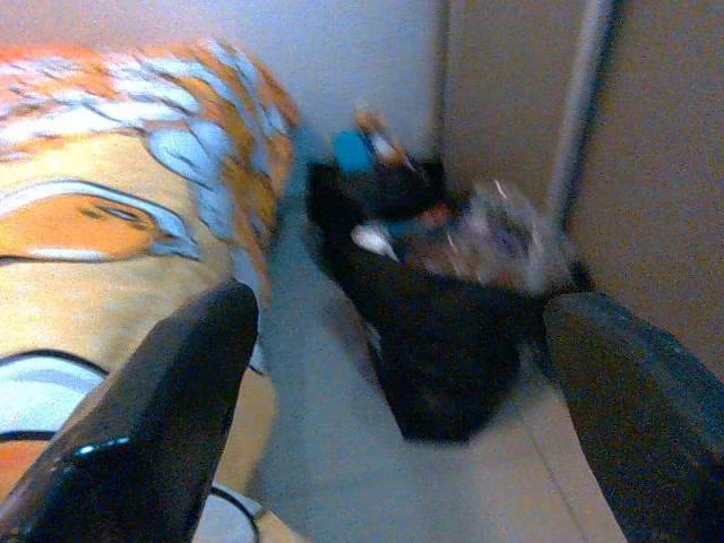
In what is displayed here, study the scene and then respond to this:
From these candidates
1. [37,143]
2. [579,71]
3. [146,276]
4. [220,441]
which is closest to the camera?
[220,441]

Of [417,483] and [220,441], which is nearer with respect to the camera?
[220,441]

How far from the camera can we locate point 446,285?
0.826 m

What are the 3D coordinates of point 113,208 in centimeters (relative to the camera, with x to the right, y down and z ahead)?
(-24.6, -6.2, 45.2)

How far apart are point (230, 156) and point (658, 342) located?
80.1 cm

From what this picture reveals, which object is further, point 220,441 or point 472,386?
point 472,386

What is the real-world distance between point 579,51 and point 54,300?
0.837 metres

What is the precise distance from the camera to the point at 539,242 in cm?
83.2

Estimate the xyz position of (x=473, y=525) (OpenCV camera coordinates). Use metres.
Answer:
(0.189, 0.435, 0.783)

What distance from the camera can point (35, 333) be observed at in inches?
12.26

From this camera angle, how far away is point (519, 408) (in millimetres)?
957

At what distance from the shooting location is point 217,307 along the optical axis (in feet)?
0.295

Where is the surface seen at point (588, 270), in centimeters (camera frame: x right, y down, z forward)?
(43.8, -0.1, 88.9)

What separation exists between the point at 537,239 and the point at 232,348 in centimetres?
82.2

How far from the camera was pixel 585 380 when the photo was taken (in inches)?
3.35

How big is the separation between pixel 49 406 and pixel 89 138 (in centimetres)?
39.4

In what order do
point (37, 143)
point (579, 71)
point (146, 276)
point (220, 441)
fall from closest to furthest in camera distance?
point (220, 441), point (146, 276), point (37, 143), point (579, 71)

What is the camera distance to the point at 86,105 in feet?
2.286

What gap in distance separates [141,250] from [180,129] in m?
0.324

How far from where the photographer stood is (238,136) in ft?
2.978

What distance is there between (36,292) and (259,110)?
1000 millimetres

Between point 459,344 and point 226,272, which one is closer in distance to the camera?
point 226,272

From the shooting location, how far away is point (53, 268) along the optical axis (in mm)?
360
